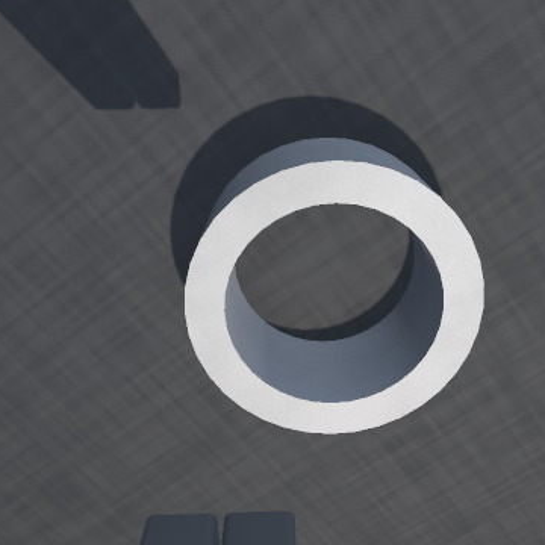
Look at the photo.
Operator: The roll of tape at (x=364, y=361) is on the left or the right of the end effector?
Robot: Right, no doubt.
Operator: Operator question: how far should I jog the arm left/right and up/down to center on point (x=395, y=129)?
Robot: The move is 2.2 inches right and 1.7 inches up.
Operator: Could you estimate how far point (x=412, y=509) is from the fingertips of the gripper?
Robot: Approximately 9.2 inches.
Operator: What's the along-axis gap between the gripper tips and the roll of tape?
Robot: Around 5.5 inches forward.
